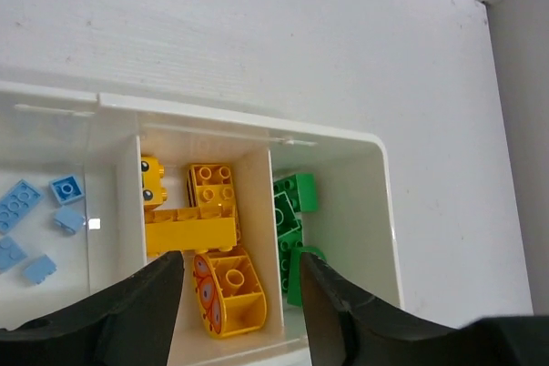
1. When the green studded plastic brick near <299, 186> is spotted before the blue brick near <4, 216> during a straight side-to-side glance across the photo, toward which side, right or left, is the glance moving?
left
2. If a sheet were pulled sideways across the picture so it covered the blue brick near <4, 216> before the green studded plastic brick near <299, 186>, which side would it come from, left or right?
left
